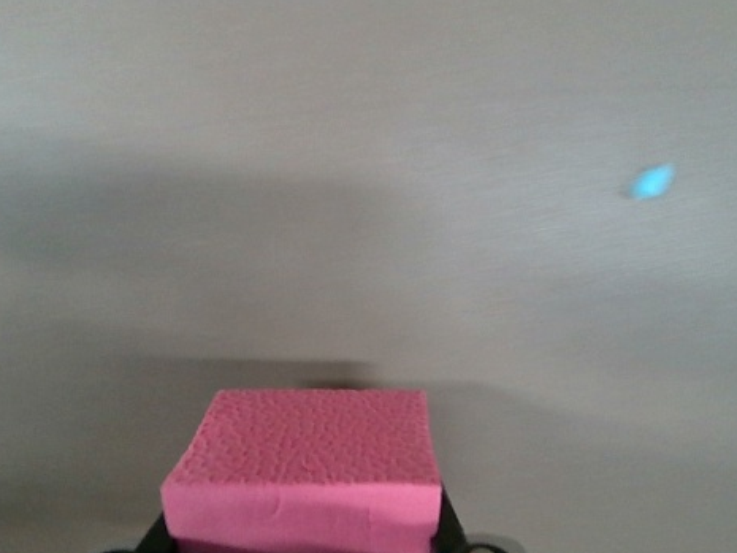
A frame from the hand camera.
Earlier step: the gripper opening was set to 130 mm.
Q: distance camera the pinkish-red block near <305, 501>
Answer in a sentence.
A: It's 121 millimetres away.
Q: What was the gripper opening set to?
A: 130 mm
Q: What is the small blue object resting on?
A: a grey surface
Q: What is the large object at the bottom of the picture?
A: block
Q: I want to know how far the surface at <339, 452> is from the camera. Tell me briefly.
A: Close to 133 millimetres.
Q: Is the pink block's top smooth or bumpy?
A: bumpy
